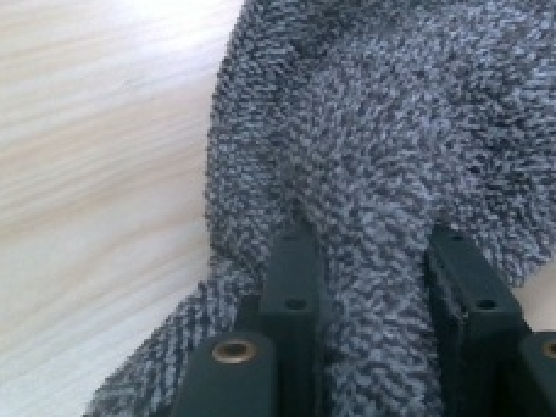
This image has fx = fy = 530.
Between pixel (25, 186) and pixel (535, 91), the one lying at greater depth is pixel (25, 186).
Pixel (245, 220) is at a depth of 11cm.
The distance between the camera and pixel (303, 225) comes out to 10cm.
The z-distance from the camera to pixel (457, 74) is 11cm.
Pixel (281, 128) sits 12cm from the camera.
Seen from the camera, pixel (337, 220) lies at a depth of 9cm.
Measured in 3D, the distance from pixel (535, 91) to pixel (337, 220) is 5cm.
